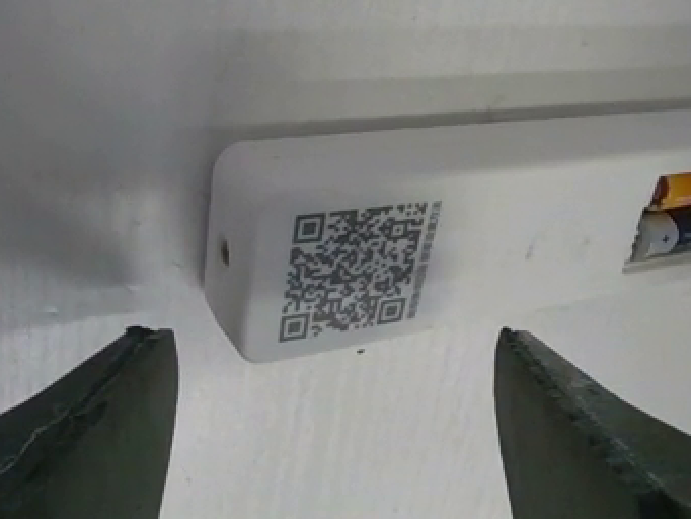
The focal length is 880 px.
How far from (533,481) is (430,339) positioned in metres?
0.08

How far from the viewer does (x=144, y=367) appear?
125 millimetres

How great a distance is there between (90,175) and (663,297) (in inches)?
6.37

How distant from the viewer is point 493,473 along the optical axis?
244 mm

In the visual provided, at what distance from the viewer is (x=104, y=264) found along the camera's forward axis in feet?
0.49

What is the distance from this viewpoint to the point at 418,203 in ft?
0.49

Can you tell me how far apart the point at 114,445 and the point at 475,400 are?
12.8 centimetres

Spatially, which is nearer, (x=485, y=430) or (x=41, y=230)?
(x=41, y=230)

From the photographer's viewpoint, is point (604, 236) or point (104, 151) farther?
point (604, 236)

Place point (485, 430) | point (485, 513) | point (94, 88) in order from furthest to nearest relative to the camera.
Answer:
1. point (485, 513)
2. point (485, 430)
3. point (94, 88)

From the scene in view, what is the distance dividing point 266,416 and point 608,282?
0.08m

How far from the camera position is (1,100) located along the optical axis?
127mm

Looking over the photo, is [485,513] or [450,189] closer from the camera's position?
[450,189]

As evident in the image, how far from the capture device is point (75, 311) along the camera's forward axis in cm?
15.3

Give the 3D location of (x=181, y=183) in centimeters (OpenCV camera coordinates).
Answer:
(-2.8, -1.3, 14.9)

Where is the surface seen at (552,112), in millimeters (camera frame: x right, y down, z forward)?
(43, -30, 182)

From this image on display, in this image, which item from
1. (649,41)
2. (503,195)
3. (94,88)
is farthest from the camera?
(649,41)

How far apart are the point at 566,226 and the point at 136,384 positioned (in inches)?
3.53

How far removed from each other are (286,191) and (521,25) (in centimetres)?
6.1

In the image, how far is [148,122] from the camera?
0.461 ft

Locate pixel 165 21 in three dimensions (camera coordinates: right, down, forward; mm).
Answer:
(-27, -36, 133)

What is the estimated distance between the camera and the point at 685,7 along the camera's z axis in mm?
184

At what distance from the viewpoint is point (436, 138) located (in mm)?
160
